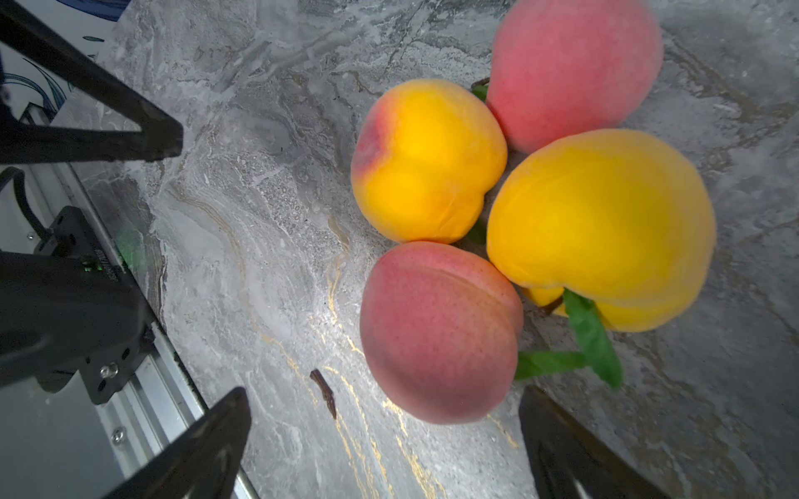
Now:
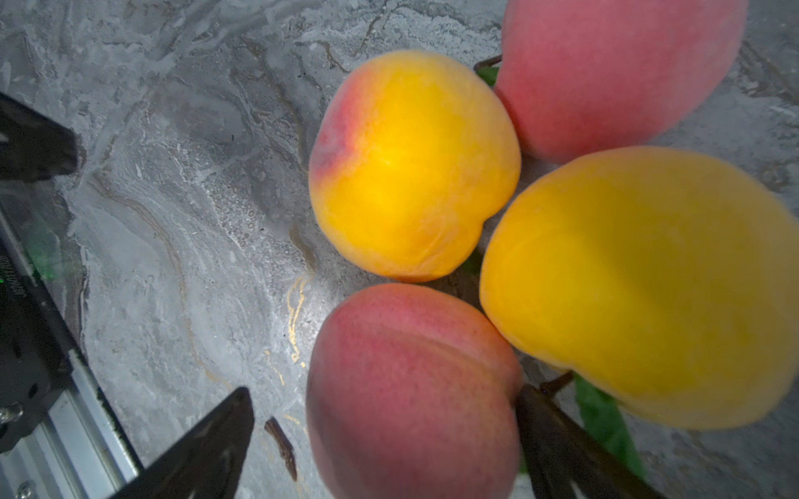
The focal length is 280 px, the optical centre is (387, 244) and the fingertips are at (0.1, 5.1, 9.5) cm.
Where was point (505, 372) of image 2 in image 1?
[506, 300]
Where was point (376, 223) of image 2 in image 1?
[406, 197]
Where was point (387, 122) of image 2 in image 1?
[408, 127]
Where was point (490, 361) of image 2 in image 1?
[493, 290]
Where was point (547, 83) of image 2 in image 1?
[520, 96]
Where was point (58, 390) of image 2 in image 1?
[143, 354]
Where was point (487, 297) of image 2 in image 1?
[492, 244]
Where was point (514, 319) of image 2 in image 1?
[515, 249]
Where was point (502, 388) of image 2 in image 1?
[504, 310]
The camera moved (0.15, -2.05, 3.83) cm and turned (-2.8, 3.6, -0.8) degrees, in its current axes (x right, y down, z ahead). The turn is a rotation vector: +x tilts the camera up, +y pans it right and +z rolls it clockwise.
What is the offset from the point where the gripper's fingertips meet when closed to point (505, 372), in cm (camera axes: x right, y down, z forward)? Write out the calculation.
In image 1: (506, 300)
Lens distortion: small
With the camera's turn undone = (506, 300) rotated by (2.8, -3.6, 0.8) degrees = (484, 286)
Disparity in y = 286 - 372 = -86 px
Pixels from centre = 286 - 244 = 42 px
Depth = (focal length * move down - pixels from centre * move ahead) / disparity = (280 * (-2.05) - 42 * 3.83) / (-86) = (-574 - 160.86) / (-86) = -734.86 / (-86) = 8.5 cm
Right of the camera ≈ 3.6 cm
Down from the camera ≈ 3.7 cm
Offset = (right, down, depth) - fingertips = (3.6, 3.7, 8.5) - (0.1, 5.1, 9.5) = (3.5, -1.4, -1.0) cm
Between the fingers? maybe
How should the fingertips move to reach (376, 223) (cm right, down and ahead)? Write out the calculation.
In image 1: (406, 197)
Lens distortion: small
With the camera's turn undone = (406, 197) rotated by (2.8, -3.6, 0.8) degrees = (389, 183)
Disparity in y = 183 - 223 = -40 px
Pixels from centre = 183 - 244 = -61 px
Depth = (focal length * move down - pixels from centre * move ahead) / disparity = (280 * (-2.05) - (-61) * 3.83) / (-40) = (-574 - (-233.63)) / (-40) = -340.37 / (-40) = 8.5 cm
Right of the camera = (x - centre x) * depth / focal length = (376 - 387) * 8.5 / 280 = -0.3 cm
Down from the camera = (y - centre y) * depth / focal length = (223 - 244) * 8.5 / 280 = -0.6 cm
Offset = (right, down, depth) - fingertips = (-0.3, -0.6, 8.5) - (0.1, 5.1, 9.5) = (-0.4, -5.7, -1.0) cm
Between the fingers? no
